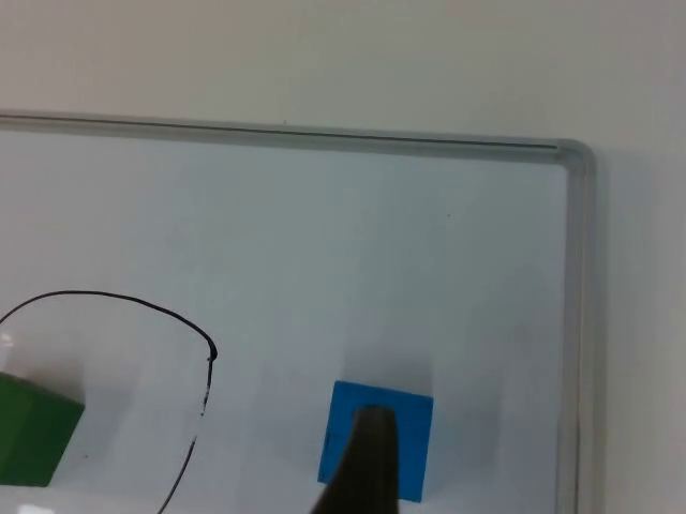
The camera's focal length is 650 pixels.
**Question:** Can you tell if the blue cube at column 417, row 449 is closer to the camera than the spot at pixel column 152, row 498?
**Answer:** yes

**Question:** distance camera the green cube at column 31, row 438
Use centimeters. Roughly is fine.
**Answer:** It's roughly 35 cm from the lens.

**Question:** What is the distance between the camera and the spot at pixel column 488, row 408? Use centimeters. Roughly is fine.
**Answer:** Depth: 37 cm.

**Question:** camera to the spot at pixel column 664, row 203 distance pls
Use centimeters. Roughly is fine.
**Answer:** The camera is 40 cm from the spot at pixel column 664, row 203.

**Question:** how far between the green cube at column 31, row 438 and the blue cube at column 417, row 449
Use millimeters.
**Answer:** Best guess: 206 mm.

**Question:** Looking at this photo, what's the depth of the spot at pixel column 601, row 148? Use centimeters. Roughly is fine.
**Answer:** Around 42 cm.

